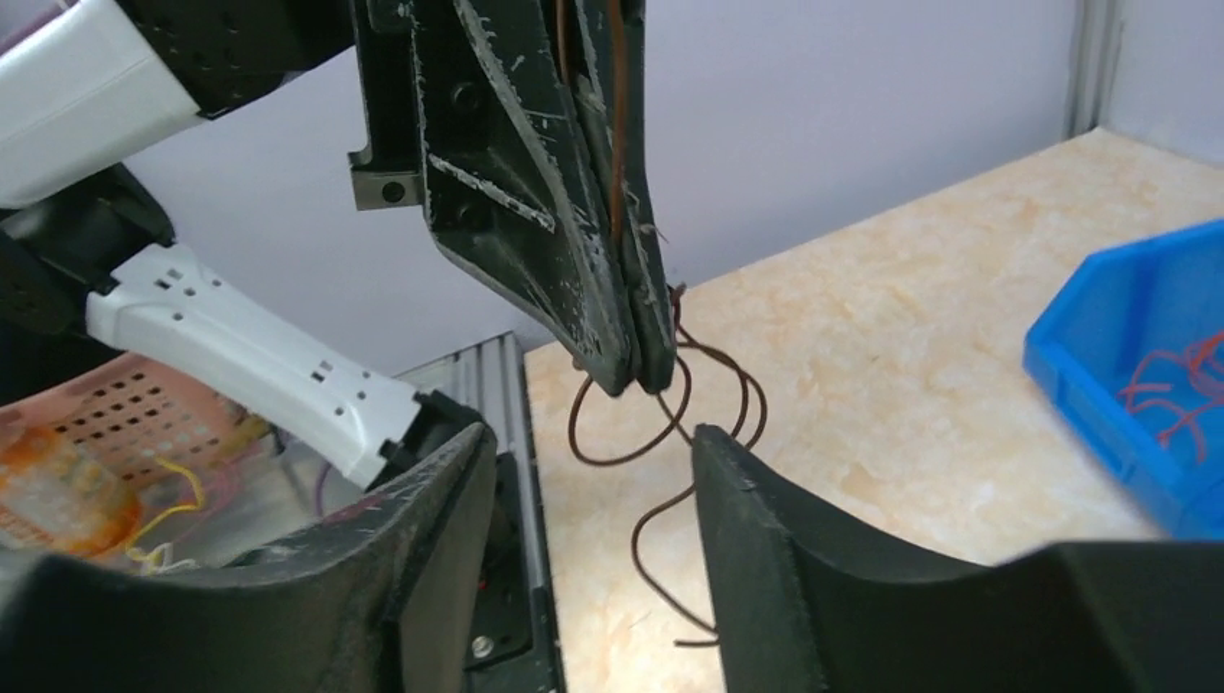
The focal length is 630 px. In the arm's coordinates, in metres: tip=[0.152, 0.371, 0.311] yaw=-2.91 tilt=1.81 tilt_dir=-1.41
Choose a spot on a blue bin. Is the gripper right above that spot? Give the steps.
Blue bin: at (1136, 303)
Where the gripper would land: (595, 436)
Error right in the picture ≈ 0.309 m
Error up in the picture ≈ 0.240 m
Picture right, in the arm's axes = (cos(yaw), sin(yaw)) = (cos(-2.91), sin(-2.91)) = (-0.973, -0.230)
Picture up, in the arm's axes = (-sin(yaw), cos(yaw)) = (0.230, -0.973)
Move = error right × picture right + error up × picture up = 0.309 × (-0.973, -0.230) + 0.240 × (0.230, -0.973) = (-0.245, -0.305) m
New position = tip + move = (0.152, 0.371) + (-0.245, -0.305) = (-0.093, 0.066) m
Distance to move = √((-0.245)² + (-0.305)²) = 0.391 m
Lined up (within 0.02 m)? 0.391 ≥ 0.02, so no
